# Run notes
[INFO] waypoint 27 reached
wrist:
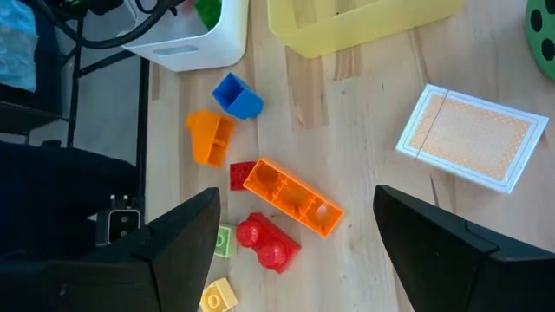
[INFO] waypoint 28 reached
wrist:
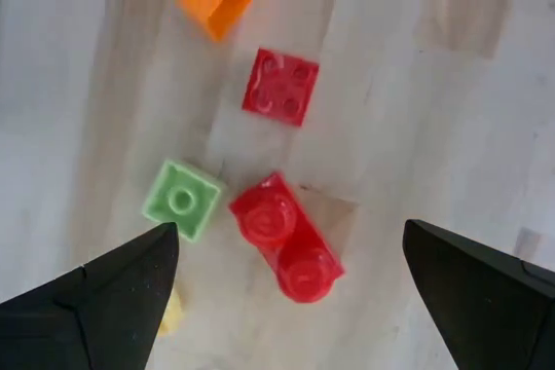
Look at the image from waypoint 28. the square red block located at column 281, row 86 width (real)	3.1 cm
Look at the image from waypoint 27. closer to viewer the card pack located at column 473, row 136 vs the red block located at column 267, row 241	the card pack
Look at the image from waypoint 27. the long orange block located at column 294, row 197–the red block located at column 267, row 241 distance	5.2 cm
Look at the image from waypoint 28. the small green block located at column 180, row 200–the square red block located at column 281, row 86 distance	7.7 cm
